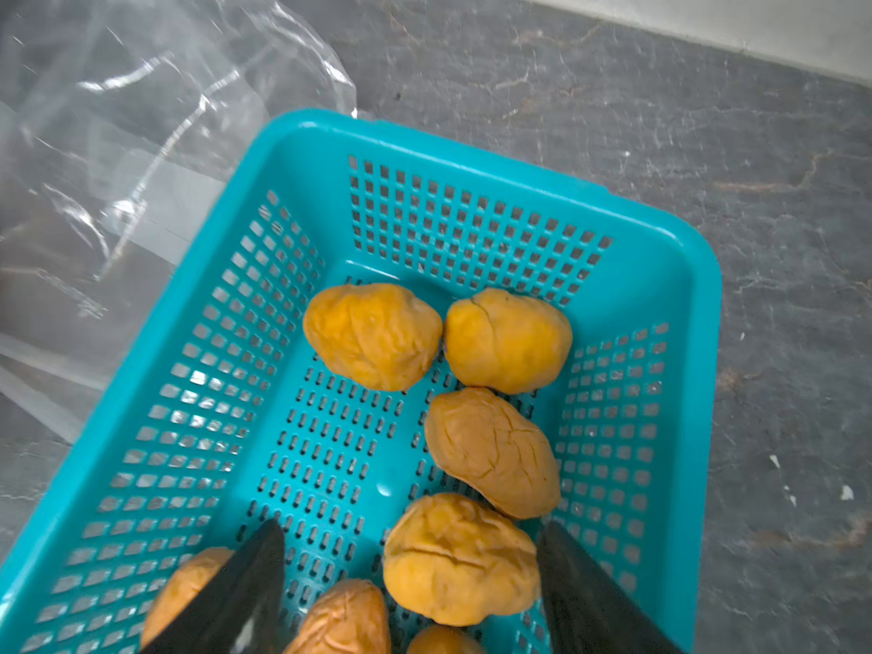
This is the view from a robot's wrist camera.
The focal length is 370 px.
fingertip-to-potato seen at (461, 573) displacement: Right by 2.2cm; down by 9.8cm; forward by 5.1cm
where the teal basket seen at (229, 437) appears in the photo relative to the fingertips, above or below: Above
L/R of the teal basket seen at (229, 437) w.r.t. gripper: Left
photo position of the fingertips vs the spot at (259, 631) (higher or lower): Higher
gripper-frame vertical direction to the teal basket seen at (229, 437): Down
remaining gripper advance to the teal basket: 11.5cm
